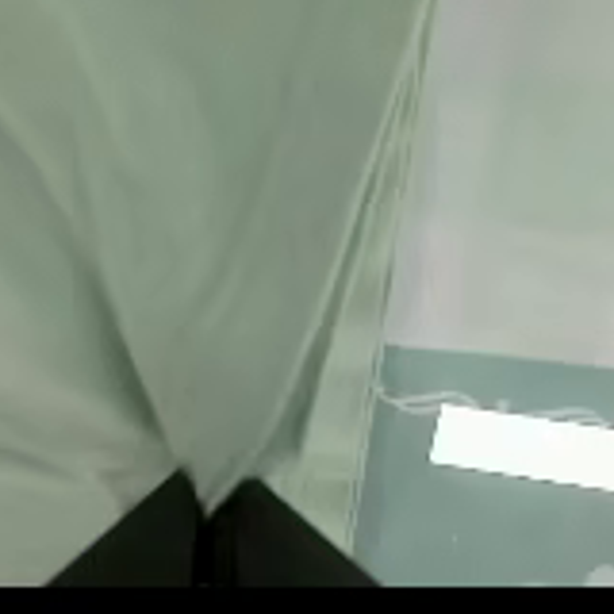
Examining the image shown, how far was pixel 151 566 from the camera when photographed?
0.135m

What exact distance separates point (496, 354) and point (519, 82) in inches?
3.18

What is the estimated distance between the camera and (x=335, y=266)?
252 mm

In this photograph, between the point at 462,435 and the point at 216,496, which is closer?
the point at 216,496

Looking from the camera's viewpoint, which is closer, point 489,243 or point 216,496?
point 216,496

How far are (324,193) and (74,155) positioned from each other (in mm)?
69

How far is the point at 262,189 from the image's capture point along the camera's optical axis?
24.4 cm

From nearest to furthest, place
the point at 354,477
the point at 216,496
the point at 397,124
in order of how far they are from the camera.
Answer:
1. the point at 216,496
2. the point at 397,124
3. the point at 354,477

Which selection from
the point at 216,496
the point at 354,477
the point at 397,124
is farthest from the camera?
the point at 354,477

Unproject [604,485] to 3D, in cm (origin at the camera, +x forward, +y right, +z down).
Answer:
(28.6, 9.1, 5.5)

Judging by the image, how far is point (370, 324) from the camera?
0.264 m

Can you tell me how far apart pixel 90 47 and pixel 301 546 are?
0.472ft

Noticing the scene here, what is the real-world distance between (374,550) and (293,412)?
0.215 feet

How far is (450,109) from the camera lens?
23.2cm

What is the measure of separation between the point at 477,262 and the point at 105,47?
11.7cm

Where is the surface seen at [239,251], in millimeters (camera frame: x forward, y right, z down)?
(252, -19, -16)

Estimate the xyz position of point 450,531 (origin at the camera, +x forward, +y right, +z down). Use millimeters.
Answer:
(301, 47, 75)

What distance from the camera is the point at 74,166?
9.39 inches

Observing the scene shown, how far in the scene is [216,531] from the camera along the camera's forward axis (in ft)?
0.591

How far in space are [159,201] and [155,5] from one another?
0.173 feet

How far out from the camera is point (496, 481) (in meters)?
0.289

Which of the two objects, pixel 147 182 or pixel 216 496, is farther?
pixel 147 182

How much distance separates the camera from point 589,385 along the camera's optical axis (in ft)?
0.885
